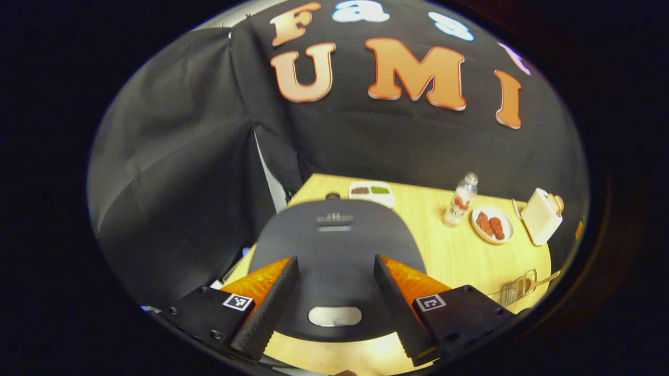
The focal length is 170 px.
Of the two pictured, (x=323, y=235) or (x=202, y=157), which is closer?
(x=323, y=235)

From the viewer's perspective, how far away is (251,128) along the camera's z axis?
2.746 ft

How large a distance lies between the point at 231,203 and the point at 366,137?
797 millimetres

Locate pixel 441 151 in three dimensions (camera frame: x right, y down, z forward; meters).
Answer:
(0.423, -0.174, 0.552)

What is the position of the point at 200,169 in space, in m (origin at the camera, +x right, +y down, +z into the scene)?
(-0.596, -0.103, 0.563)

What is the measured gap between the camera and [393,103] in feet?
1.680

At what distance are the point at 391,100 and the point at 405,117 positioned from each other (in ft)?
0.292

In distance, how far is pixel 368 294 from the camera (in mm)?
142

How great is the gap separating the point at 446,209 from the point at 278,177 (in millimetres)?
1000

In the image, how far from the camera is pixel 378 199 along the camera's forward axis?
59.1 cm

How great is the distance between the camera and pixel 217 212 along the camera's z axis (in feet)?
2.326

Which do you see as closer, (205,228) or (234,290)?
(234,290)

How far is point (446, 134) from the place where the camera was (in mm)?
501

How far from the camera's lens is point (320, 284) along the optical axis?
157mm

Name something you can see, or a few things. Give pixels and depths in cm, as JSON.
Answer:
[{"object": "rice cooker", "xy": [334, 261], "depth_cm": 18.5}]

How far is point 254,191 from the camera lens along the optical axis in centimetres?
99.8

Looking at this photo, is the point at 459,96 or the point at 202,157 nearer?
the point at 459,96

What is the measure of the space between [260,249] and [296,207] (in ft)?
0.351
